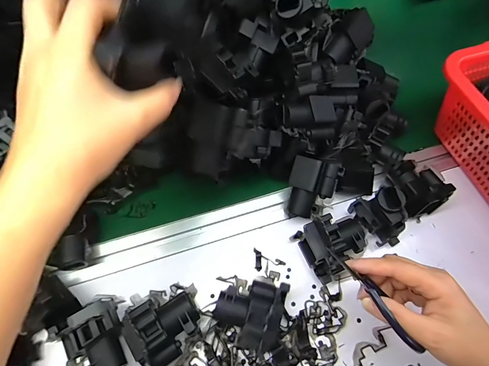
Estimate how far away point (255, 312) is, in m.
0.287
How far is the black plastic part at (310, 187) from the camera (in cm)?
38.1
